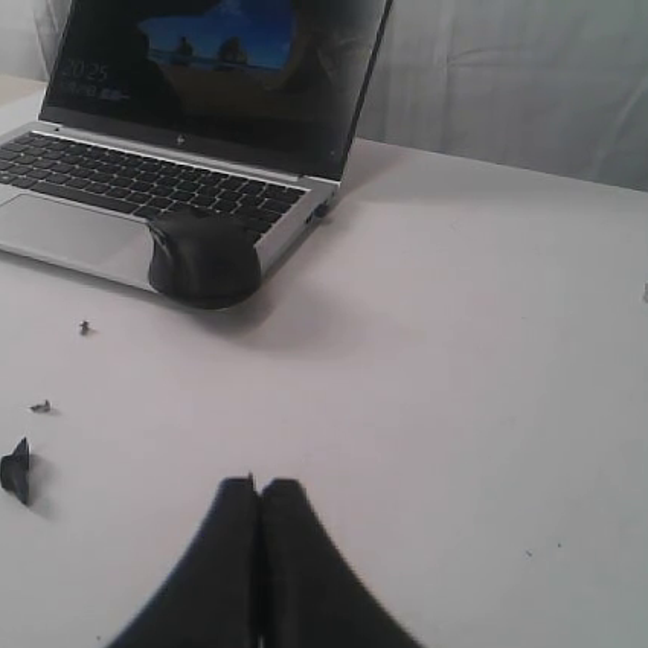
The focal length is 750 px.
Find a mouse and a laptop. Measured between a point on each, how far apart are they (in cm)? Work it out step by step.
Mouse: pixel (203, 259), depth ≈ 44.1 cm
Laptop: pixel (177, 137), depth ≈ 64.7 cm
Gap across the image ≈ 12.9 cm
Depth gap = 64.7 - 44.1 = 20.6 cm
Straight-line distance = sqrt(gap across the image^2 + depth gap^2) = sqrt(12.9^2 + 20.6^2) = 24.3 cm
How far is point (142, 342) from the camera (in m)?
0.438
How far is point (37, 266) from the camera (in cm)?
50.8
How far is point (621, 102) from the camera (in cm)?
72.0
